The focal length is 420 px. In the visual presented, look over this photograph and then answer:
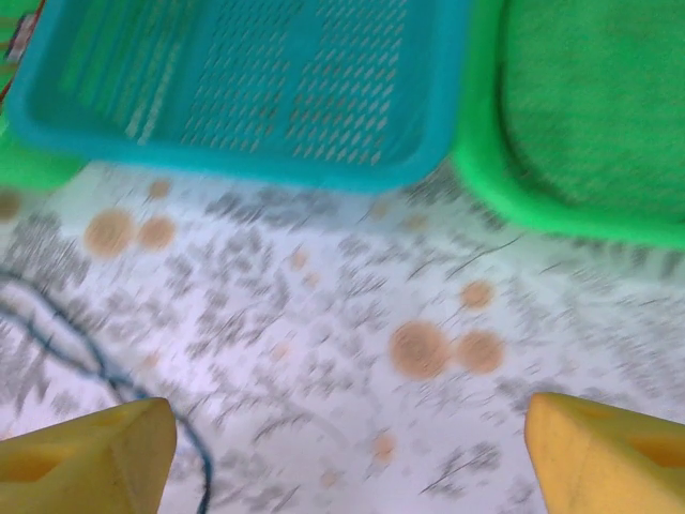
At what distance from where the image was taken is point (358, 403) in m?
0.28

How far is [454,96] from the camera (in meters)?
0.21

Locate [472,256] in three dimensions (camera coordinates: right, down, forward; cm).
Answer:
(9.0, 0.0, 29.6)

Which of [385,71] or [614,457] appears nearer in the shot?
[614,457]

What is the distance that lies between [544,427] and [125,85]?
0.35 meters

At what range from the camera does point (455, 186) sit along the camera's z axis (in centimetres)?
31.1

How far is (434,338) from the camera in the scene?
11.21 inches

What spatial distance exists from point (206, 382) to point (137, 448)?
231mm

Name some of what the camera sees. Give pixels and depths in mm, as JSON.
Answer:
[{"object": "teal basket", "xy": [246, 85], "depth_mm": 354}]

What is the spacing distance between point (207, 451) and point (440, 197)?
243 mm

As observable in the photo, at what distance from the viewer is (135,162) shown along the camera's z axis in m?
0.23

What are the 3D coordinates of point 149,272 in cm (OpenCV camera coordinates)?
(-15.2, 1.2, 32.3)

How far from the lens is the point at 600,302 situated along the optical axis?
27.7 centimetres

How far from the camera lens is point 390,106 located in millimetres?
331

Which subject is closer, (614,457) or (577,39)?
(614,457)

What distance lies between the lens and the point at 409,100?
30.4cm

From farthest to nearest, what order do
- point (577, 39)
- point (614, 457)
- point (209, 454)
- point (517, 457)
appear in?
point (577, 39)
point (209, 454)
point (517, 457)
point (614, 457)

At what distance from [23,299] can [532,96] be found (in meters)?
0.43
